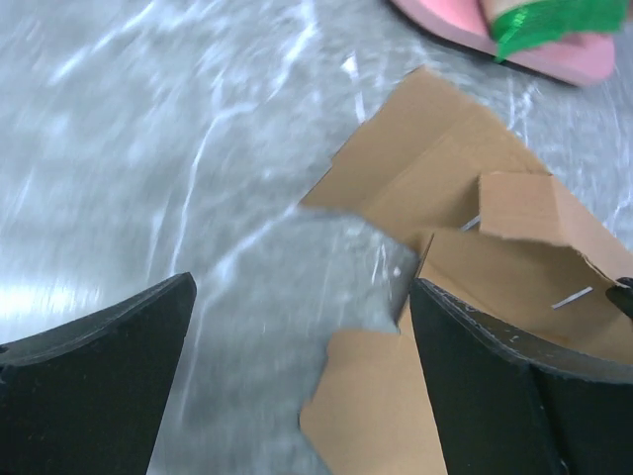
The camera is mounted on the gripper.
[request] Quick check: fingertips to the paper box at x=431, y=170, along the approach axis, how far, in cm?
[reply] That'd be 9.7 cm.
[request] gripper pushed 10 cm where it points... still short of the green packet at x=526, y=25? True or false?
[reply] true
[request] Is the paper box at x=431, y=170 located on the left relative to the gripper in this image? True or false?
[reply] false
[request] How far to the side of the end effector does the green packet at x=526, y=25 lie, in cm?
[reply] 18.5 cm to the right to line up with the green packet at x=526, y=25.
